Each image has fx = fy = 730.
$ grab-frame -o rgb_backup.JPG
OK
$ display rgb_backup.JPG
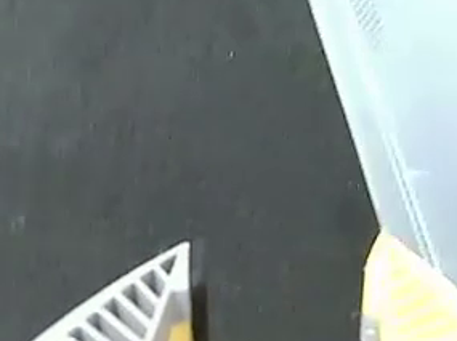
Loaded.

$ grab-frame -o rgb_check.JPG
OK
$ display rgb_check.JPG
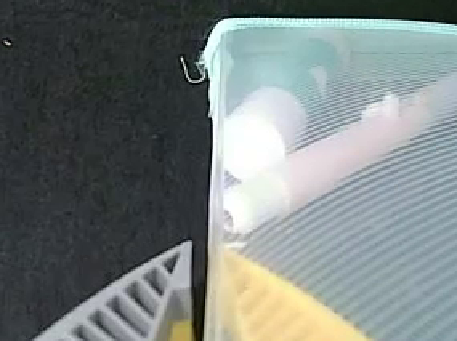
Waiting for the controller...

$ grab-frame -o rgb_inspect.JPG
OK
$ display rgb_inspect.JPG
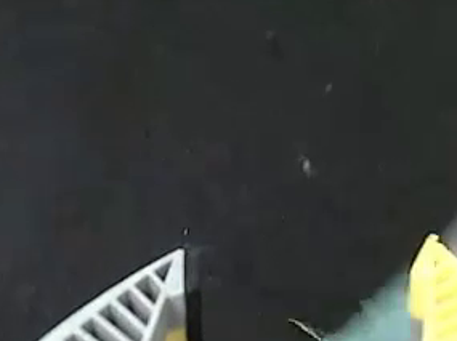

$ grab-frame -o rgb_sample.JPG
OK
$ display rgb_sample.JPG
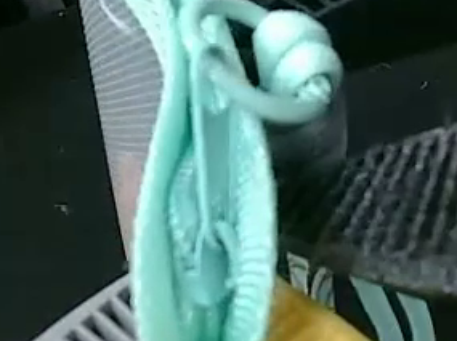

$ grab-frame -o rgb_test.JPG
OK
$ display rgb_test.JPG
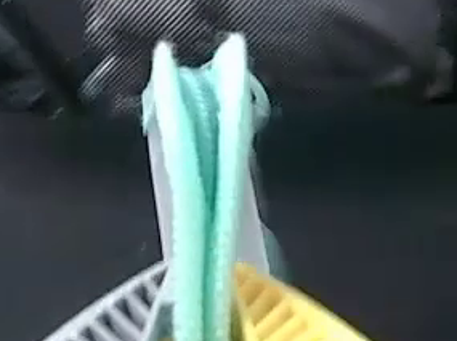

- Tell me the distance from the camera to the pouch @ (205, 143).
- approx. 11 cm
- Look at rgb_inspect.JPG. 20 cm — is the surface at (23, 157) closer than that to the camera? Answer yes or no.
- no
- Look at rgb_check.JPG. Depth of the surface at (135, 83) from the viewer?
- approx. 24 cm
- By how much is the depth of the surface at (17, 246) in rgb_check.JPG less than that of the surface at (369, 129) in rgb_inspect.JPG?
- 6 cm
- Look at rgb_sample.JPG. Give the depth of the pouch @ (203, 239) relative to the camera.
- approx. 10 cm
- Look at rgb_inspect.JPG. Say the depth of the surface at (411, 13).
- approx. 35 cm
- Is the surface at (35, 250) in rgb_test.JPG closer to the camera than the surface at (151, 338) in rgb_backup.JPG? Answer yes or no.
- no
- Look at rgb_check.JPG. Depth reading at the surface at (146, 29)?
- approx. 24 cm
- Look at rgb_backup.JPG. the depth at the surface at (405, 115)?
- approx. 21 cm
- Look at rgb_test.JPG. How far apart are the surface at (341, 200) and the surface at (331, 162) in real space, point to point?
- approx. 3 cm
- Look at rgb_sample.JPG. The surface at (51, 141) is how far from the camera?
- approx. 40 cm
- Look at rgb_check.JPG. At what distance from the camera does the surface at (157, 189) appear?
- approx. 25 cm
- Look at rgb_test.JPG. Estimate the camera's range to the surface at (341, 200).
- approx. 39 cm
